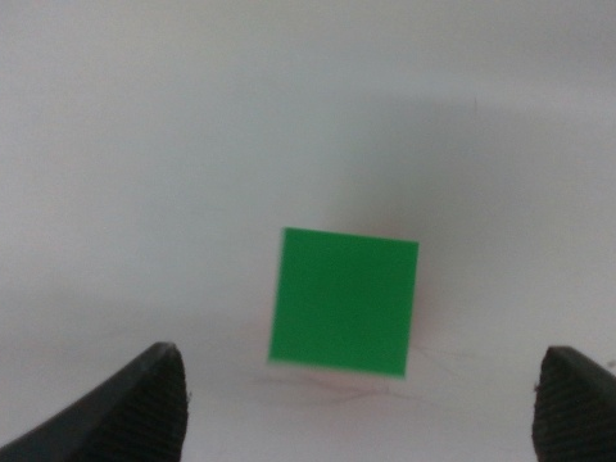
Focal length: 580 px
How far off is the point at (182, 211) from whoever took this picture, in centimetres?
Around 32 cm.
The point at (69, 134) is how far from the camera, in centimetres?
Around 33 cm.
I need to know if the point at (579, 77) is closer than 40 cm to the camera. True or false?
True.
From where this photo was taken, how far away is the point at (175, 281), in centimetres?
Around 31 cm.
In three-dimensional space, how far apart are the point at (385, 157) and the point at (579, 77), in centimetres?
Around 12 cm.
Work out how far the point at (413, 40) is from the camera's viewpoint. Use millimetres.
Around 331 mm.
